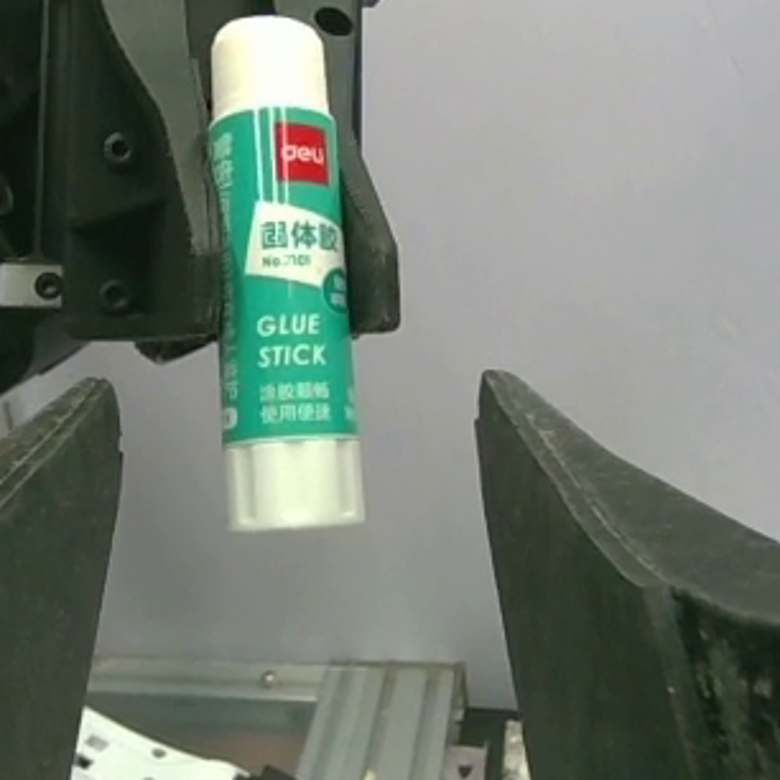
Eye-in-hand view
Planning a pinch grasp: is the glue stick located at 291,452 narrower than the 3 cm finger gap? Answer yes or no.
Yes.
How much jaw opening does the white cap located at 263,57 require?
1.7 cm.
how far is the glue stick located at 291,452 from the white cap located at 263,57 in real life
5.8 cm.
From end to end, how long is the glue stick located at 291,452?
7.5 cm.
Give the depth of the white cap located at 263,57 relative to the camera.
14.8 cm.
